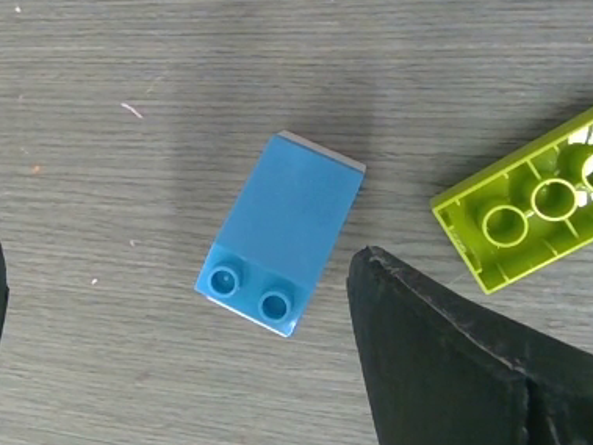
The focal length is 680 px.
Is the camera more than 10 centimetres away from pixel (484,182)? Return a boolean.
true
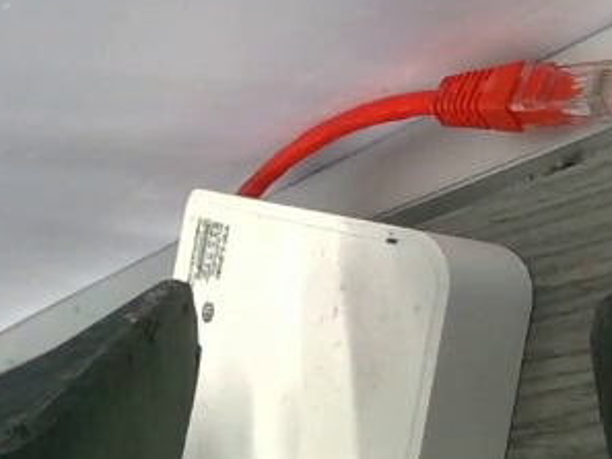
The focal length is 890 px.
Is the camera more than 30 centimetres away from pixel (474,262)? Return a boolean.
false
